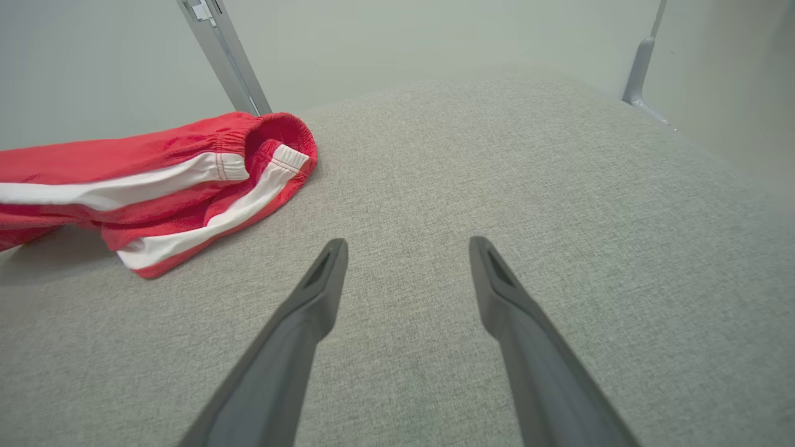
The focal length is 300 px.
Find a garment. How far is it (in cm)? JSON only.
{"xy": [169, 188], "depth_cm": 20.7}
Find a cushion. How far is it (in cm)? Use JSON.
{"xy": [498, 154], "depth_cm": 26.2}
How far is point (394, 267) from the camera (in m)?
0.196
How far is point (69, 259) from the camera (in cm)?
24.8
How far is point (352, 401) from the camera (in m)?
0.150
